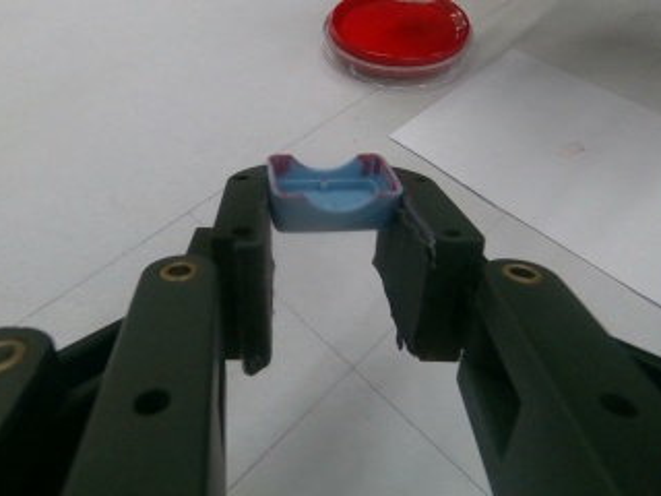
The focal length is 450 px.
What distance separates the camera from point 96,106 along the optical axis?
221 millimetres

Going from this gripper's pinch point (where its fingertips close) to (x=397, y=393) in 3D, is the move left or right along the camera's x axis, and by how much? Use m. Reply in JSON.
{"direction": "right", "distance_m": 0.025}

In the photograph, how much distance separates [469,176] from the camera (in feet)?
0.655

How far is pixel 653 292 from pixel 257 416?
0.146 m

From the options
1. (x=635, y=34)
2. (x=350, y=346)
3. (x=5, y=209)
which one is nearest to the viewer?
(x=350, y=346)

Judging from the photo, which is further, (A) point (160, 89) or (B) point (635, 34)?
(B) point (635, 34)

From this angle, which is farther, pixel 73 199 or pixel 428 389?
pixel 73 199

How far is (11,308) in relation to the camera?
153 millimetres

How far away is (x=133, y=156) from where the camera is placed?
0.659ft

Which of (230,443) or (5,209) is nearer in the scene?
(230,443)

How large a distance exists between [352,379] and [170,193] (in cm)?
11.0

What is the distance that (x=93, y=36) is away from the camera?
26.1 centimetres

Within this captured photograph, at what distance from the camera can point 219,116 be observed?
8.62 inches

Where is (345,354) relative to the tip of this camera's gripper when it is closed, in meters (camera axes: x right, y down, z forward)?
(0.009, 0.040, 0.042)

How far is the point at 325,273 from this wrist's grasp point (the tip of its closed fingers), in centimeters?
6.2

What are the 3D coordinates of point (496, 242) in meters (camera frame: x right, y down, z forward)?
(0.064, -0.002, 0.179)

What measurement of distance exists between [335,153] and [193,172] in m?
0.065

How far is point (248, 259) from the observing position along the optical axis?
7.4 centimetres

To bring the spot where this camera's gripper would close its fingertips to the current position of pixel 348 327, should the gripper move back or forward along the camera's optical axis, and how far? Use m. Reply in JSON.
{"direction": "forward", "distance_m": 0.048}

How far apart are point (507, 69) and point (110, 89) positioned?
0.213 metres

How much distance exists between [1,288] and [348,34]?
20.4 centimetres

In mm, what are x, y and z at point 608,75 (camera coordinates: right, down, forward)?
(146, -91, 248)

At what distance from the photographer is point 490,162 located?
0.206 meters

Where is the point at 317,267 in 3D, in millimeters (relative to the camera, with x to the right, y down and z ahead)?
(-5, 7, 169)

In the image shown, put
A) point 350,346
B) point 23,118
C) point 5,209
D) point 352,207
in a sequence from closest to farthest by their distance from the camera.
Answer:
1. point 352,207
2. point 350,346
3. point 5,209
4. point 23,118

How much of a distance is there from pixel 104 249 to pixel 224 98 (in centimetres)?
10.3

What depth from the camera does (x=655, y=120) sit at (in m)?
0.226
